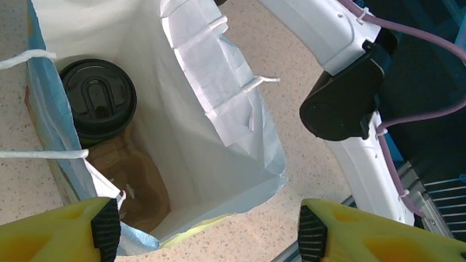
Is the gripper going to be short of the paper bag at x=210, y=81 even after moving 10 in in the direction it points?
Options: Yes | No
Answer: No
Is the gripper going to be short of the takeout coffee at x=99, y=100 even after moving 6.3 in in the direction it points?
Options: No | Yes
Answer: Yes
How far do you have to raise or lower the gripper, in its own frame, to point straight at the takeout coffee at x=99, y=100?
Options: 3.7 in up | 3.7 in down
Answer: 3.7 in down
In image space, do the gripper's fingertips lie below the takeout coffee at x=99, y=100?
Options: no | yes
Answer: yes
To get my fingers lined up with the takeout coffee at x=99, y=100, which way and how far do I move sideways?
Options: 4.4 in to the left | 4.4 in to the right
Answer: 4.4 in to the left
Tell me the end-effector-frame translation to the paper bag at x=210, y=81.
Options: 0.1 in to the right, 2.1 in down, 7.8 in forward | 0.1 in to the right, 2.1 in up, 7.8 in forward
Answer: 0.1 in to the right, 2.1 in down, 7.8 in forward
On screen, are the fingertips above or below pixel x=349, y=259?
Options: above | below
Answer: above
